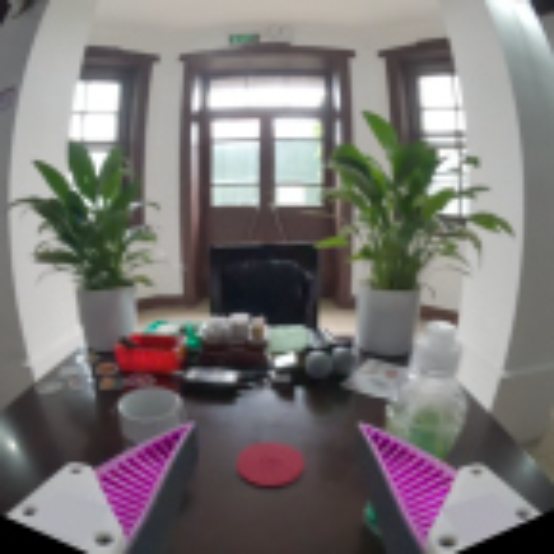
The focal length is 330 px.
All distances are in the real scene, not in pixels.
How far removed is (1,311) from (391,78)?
12.585 feet

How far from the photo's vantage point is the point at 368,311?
30.12 inches

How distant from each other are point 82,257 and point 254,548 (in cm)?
70.5

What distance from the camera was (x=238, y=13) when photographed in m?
2.574

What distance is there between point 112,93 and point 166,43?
2.686 ft

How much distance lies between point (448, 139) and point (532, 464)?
10.849 ft

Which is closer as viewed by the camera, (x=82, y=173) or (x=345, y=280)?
(x=82, y=173)

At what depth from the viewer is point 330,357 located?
667 millimetres

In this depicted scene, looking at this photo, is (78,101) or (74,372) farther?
(78,101)

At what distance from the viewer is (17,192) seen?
103.2 centimetres

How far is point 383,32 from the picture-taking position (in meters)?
2.870

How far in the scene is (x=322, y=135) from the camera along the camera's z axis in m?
3.539

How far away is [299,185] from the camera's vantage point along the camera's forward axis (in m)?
3.674

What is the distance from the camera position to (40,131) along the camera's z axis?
3.674 ft

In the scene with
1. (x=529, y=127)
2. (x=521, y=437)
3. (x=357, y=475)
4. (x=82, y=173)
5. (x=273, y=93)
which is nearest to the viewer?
(x=357, y=475)

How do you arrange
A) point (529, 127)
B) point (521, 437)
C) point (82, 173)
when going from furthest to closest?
point (521, 437) > point (529, 127) > point (82, 173)

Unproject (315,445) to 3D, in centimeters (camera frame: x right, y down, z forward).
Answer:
(6.0, 25.8, 46.8)

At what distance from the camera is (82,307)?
720 mm

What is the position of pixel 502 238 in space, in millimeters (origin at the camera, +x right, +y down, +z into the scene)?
(908, -168, 1115)

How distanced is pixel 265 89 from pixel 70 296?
10.173 feet

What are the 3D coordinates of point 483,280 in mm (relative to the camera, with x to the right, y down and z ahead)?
(911, 4, 1272)

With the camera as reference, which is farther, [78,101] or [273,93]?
[273,93]

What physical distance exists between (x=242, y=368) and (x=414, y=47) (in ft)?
11.765
